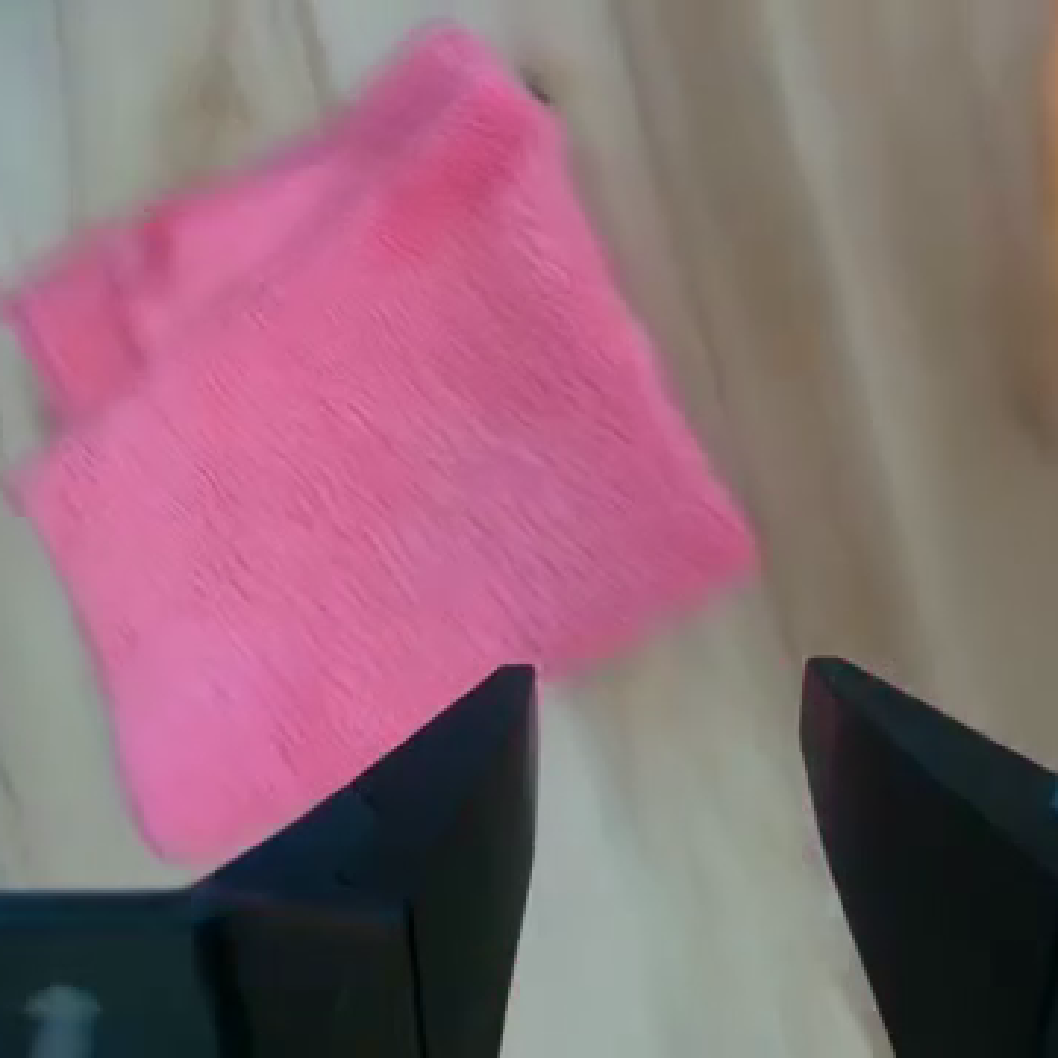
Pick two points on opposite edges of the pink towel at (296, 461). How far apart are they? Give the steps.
Physical size: about 16.8 cm
Endpoints: (69, 583), (614, 292)
Apparent size = sqrt((614 - 69)^2 + (583 - 292)^2) = 618 px
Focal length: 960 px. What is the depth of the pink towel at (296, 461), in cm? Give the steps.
Distance from the camera = focal length * physical size / apparent size = 960 * 16.8 / 618 = 26.1 cm
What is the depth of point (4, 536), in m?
0.27
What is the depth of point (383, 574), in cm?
24.4
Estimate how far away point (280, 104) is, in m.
0.26
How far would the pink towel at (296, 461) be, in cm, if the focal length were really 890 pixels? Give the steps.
Distance from the camera = focal length * physical size / apparent size = 890 * 16.8 / 618 = 24.2 cm
